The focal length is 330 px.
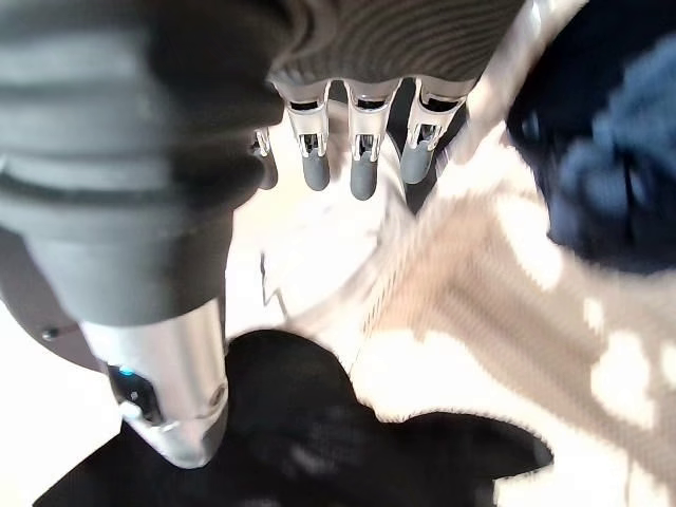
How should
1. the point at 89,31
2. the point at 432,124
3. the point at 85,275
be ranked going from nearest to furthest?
1. the point at 89,31
2. the point at 85,275
3. the point at 432,124

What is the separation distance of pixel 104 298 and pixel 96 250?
1.1 cm

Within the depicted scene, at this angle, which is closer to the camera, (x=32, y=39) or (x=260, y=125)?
(x=32, y=39)

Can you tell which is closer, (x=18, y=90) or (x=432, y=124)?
(x=18, y=90)

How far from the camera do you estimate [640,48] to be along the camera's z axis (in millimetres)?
132

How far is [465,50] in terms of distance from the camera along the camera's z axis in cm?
8.1

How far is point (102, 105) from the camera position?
0.145ft

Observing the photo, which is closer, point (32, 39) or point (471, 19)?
point (32, 39)

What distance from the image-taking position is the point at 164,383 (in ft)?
0.255

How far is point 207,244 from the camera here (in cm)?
6.5

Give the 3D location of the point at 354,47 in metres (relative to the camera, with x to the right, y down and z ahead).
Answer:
(0.007, -0.048, 0.073)

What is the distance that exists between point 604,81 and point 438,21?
0.407ft

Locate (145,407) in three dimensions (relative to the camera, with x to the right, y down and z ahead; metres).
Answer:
(-0.042, 0.033, 0.080)

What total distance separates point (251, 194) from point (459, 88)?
0.078 m

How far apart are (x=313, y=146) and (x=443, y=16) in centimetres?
10.5

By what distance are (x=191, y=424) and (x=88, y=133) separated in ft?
0.230

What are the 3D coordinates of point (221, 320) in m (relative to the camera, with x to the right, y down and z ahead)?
(-0.025, 0.013, 0.082)

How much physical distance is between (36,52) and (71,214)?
22 millimetres

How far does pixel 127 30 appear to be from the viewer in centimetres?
3.9

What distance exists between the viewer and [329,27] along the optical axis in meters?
0.065

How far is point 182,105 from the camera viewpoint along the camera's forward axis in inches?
1.84

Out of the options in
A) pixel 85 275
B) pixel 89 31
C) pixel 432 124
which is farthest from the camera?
pixel 432 124

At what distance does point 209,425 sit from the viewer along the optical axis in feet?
0.292
